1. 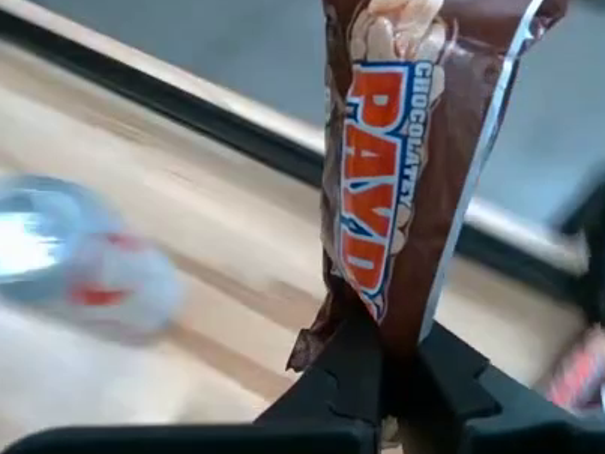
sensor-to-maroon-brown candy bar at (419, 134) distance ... 74 millimetres
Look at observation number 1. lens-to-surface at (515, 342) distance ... 298 millimetres
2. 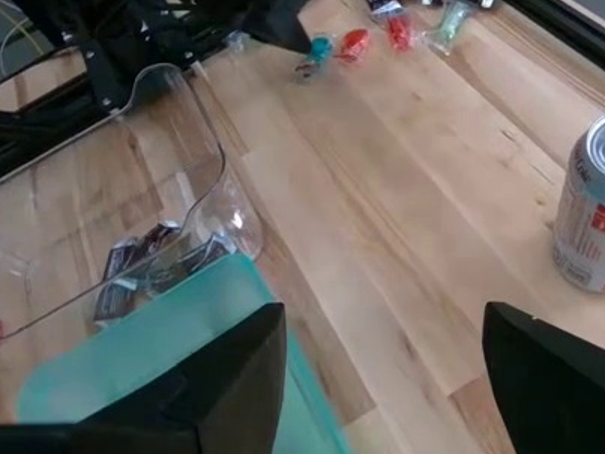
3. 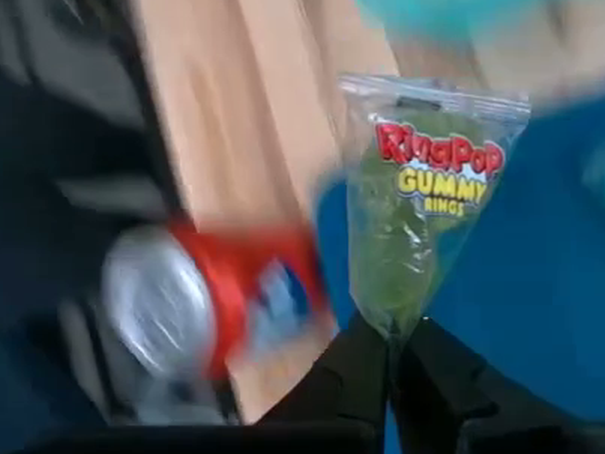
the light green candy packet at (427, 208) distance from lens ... 89 millimetres
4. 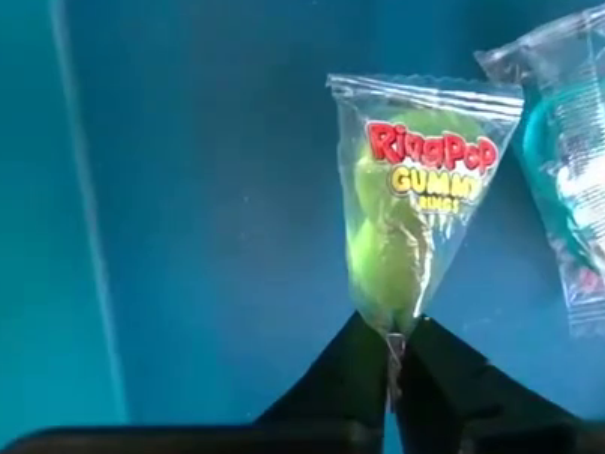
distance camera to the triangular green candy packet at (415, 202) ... 87 millimetres
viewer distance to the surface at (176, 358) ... 158 millimetres
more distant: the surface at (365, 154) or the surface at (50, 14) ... the surface at (50, 14)
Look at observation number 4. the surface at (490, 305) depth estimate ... 130 millimetres
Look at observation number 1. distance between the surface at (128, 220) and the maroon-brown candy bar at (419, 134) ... 329 millimetres
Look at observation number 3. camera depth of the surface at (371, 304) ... 94 millimetres
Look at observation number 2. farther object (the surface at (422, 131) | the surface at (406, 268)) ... the surface at (422, 131)
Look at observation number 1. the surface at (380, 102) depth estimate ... 76 millimetres
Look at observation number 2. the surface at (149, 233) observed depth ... 474 millimetres
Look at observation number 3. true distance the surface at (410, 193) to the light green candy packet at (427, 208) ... 4 millimetres
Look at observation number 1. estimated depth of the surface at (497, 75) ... 69 millimetres
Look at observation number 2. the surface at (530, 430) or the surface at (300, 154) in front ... the surface at (530, 430)
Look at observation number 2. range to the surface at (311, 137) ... 480 millimetres
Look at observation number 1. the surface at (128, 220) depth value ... 370 millimetres
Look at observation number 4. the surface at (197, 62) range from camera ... 118 millimetres
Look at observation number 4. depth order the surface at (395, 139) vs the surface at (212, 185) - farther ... the surface at (212, 185)
